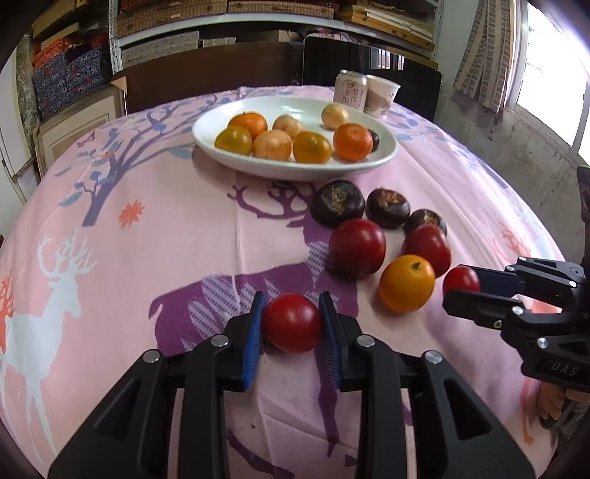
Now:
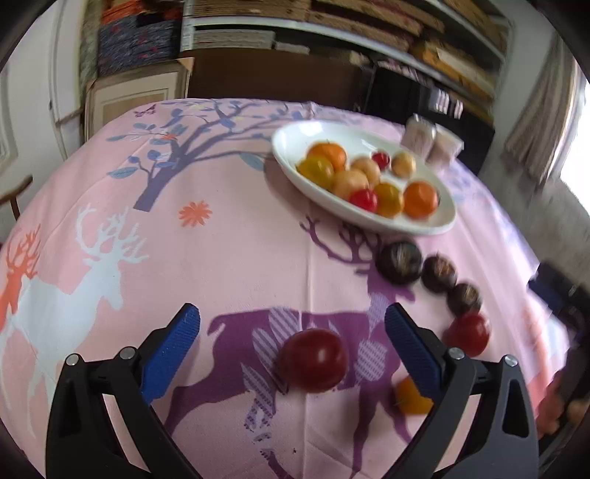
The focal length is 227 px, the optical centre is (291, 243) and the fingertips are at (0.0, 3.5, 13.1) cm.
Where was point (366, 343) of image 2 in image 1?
[311, 295]
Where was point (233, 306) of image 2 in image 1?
[169, 286]
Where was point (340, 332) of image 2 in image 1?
[279, 288]
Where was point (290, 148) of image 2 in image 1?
[210, 130]
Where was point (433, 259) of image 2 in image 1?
[376, 193]
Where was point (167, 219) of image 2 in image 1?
[110, 226]
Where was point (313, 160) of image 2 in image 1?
[228, 131]
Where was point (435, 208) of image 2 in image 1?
[371, 145]
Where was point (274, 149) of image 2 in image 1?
[194, 134]
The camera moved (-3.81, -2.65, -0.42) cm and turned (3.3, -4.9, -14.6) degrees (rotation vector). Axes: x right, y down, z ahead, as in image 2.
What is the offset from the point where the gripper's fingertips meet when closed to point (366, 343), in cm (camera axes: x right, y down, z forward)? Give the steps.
Match in image 1: (311, 295)
Lens distortion: too large to triangulate
Depth by eye ≈ 14.3 cm
Right of the camera ≈ 5.3 cm
Down from the camera ≈ 7.1 cm
Offset = (right, down, depth) - fingertips = (5.3, 7.1, 14.3) - (0.0, 3.5, 13.1) = (5.3, 3.6, 1.2) cm
Between the fingers? no
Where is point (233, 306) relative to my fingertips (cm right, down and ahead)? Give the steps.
Match in image 1: (169, 286)
Lens distortion: too large to triangulate
Depth by eye ≈ 14.7 cm
Right of the camera ≈ -3.9 cm
Down from the camera ≈ 4.3 cm
Offset = (right, down, depth) - fingertips = (-3.9, 4.3, 14.7) - (0.0, 3.5, 13.1) = (-3.9, 0.8, 1.6) cm
Between the fingers? maybe
